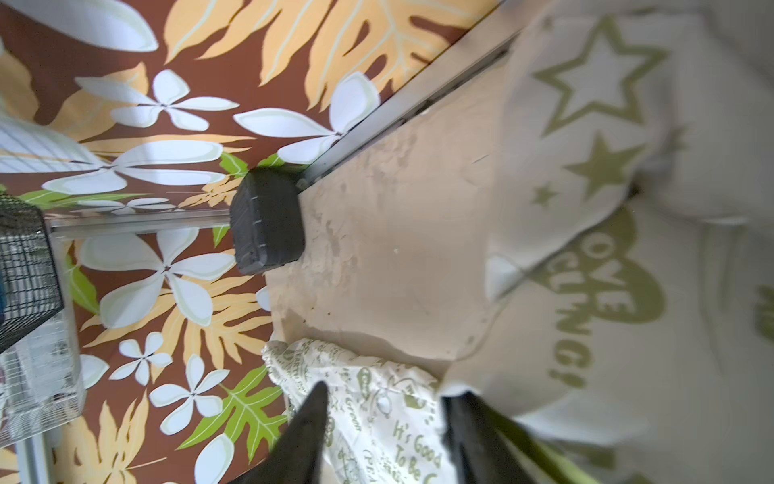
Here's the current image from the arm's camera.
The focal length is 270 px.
In the tool frame, the up-or-down offset from the tool line to the cloth at x=385, y=429 is 0.167 metres down.
The camera sees the cloth at x=385, y=429 at a depth of 0.248 metres.
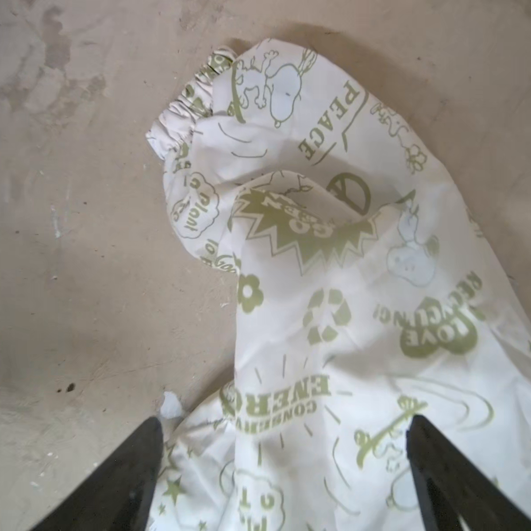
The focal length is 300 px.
In the tool frame, the up-or-down offset from the tool line to the cloth at x=280, y=175 is 0.050 metres up.
The camera sees the cloth at x=280, y=175 at a depth of 0.191 metres.
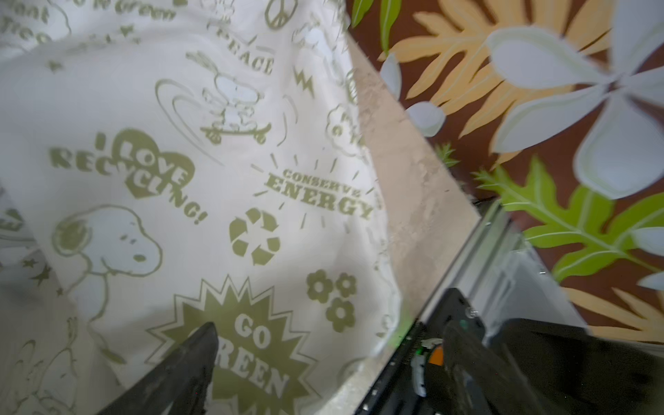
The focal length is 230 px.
In the tool frame, the up-or-down offset from the tool line to the cloth at x=187, y=175 is 0.036 metres up.
The camera sees the cloth at x=187, y=175 at a depth of 0.152 metres.
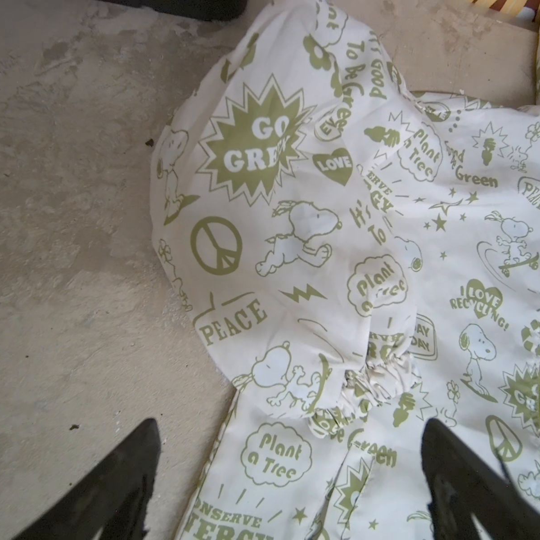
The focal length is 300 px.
The camera sees the cloth at x=426, y=255 at a depth of 0.262 metres.
